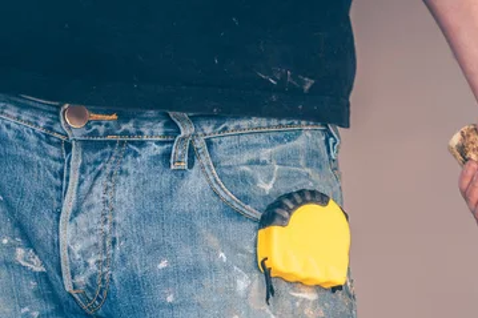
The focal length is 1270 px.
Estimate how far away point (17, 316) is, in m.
0.961
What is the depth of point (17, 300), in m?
0.963
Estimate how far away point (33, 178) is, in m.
0.957
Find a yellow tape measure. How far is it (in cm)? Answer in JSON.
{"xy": [304, 241], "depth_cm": 94.5}
